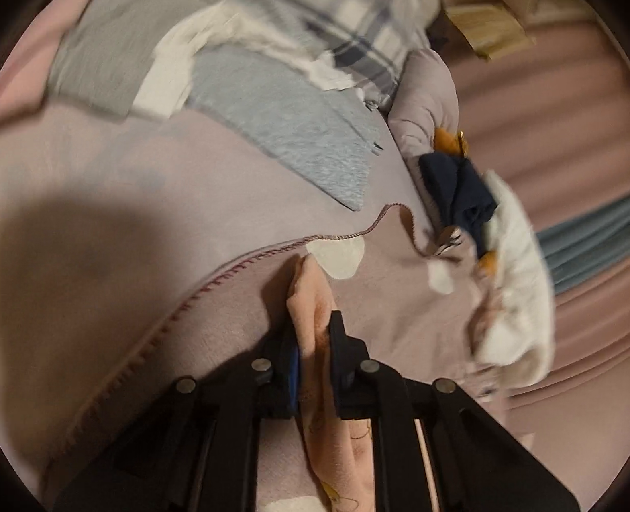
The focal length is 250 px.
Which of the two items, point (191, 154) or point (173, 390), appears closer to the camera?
point (173, 390)

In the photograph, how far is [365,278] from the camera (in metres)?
0.170

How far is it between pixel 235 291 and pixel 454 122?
0.708 m

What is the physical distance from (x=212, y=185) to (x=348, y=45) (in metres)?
0.250

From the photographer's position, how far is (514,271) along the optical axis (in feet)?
1.413

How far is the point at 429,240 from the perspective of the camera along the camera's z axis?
0.367m

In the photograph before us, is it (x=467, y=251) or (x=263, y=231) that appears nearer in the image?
(x=263, y=231)

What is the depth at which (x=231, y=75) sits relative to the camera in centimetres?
11.0

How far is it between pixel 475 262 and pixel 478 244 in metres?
0.057

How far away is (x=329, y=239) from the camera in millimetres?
151

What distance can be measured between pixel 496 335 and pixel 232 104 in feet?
1.981

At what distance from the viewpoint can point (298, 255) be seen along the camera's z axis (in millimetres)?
122

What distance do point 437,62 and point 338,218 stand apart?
542 mm

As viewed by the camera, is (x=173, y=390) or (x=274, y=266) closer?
(x=173, y=390)

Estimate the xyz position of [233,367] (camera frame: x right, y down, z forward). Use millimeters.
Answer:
(-27, 37, 73)

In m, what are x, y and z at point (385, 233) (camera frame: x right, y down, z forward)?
(0.066, -0.022, 0.225)

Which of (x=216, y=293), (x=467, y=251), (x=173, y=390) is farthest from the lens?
(x=467, y=251)

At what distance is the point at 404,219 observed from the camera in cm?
27.3

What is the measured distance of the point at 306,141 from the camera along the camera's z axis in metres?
0.157

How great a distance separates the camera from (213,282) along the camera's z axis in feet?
0.260

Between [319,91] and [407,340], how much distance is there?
227mm

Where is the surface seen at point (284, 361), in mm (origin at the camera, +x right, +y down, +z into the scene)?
(-11, 36, 78)

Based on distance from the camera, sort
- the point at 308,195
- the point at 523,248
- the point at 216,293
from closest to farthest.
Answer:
1. the point at 216,293
2. the point at 308,195
3. the point at 523,248
